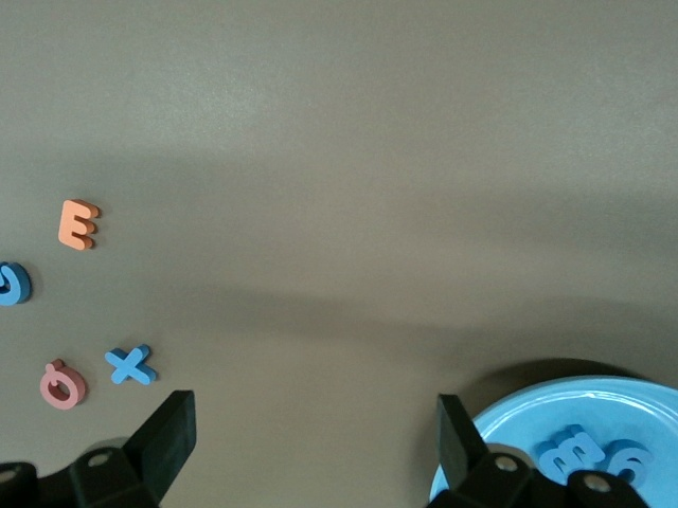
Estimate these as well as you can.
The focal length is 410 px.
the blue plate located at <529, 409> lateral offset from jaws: right 5 inches
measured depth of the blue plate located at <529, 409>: 10 inches
